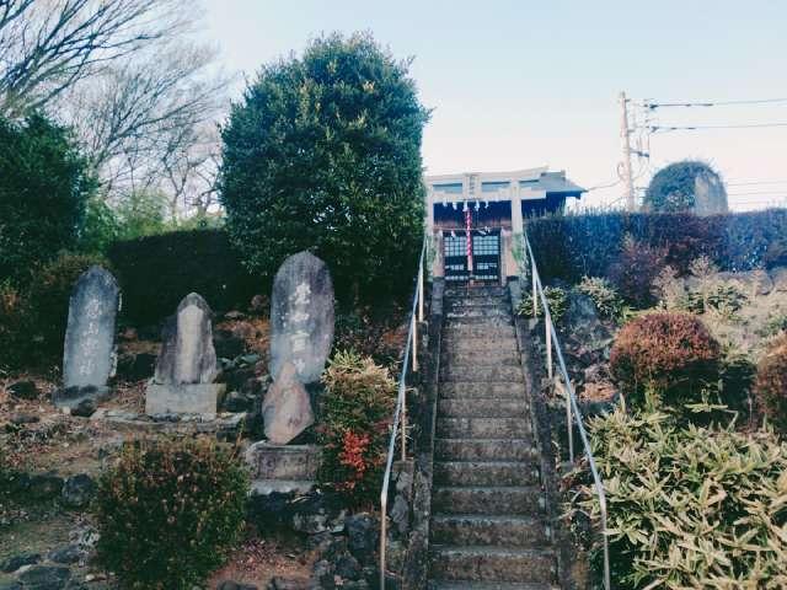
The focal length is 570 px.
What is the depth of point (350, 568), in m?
5.215
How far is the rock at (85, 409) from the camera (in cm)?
838.3
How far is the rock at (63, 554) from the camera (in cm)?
539.5
